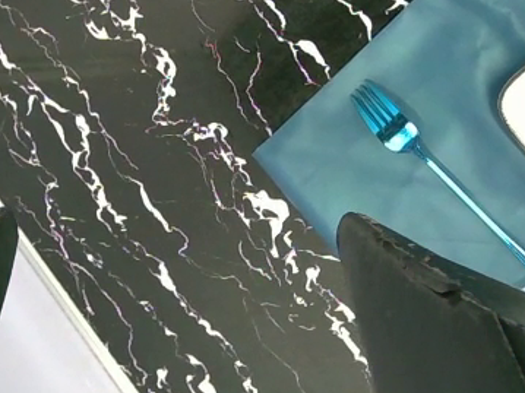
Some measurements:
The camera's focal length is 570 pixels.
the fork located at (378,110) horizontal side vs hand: Right
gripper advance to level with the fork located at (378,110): 20.2 centimeters
